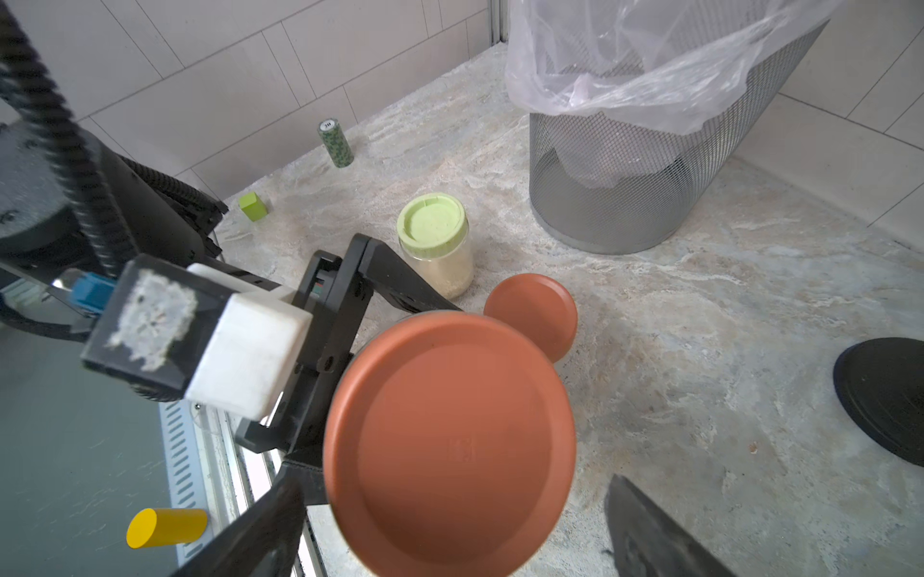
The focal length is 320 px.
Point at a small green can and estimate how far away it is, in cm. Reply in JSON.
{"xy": [328, 129], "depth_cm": 57.3}
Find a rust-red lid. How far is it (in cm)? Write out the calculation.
Location: (450, 447)
Edges: (324, 444), (575, 444)
Apparent size = 575 − 324 = 251 px
Real size ≈ 8.2 cm
Distance from the camera = focal length × real size ÷ apparent size = 320 × 8.2 ÷ 251 = 10.5 cm
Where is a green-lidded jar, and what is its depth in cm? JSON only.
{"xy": [431, 219], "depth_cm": 38.3}
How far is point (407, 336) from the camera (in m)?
0.099
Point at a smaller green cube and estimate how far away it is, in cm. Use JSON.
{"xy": [251, 205], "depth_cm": 57.6}
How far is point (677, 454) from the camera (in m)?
0.319
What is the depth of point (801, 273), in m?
0.383
